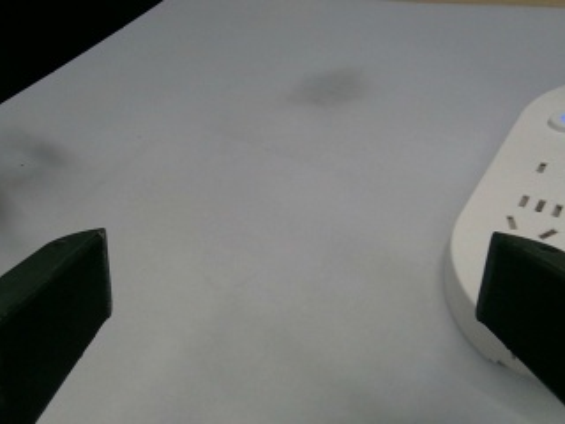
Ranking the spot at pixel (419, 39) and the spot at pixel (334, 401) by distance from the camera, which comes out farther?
spot at pixel (419, 39)
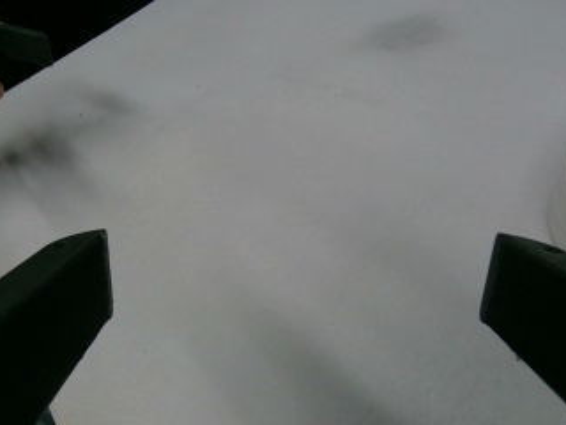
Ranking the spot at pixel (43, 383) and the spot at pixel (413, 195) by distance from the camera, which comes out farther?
spot at pixel (413, 195)
